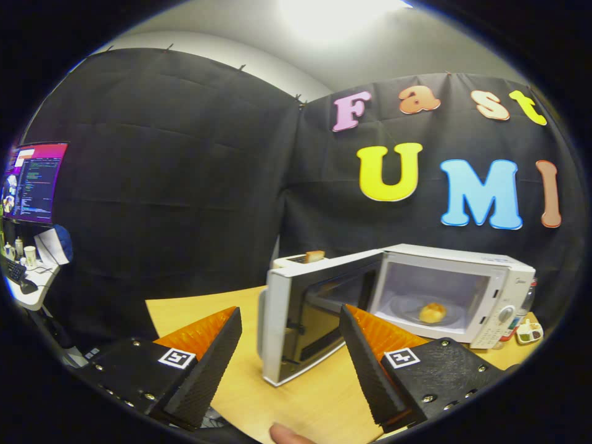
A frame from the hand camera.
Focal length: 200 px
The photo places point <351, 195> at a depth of 33.6 inches.
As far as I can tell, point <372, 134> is 32.3 inches from the camera.
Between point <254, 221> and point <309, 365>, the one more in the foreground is point <309, 365>.
